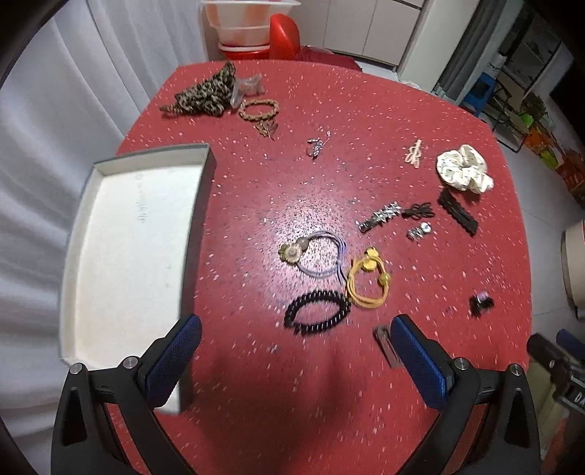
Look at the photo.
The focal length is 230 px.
- The pale pink bobby-pin clip at (414, 154) is how far from the camera? (Unit: cm) Number only.
= 27.2
- Tell which is farther away: the red speckled tabletop at (255, 402) or the black bow pin at (419, 211).
= black bow pin
- Report the depth value at the spot at (374, 176). (Unit: cm) Number only.
= 25.9
- Can you measure the small silver trinket at (317, 147) to the spot at (295, 411)? (Unit: cm) Number only.
= 30.2
- Is the dark flat hair clip at (384, 344) less than 40cm away from where the picture was taken? Return a boolean.
= True
- Let me know the depth of the white box at (203, 204). (Unit: cm) Number only.
= 22.8
- I need to know: is the spot at (280, 277) nearer the camera than the small silver trinket at (317, 147) is? Return a boolean.
= True
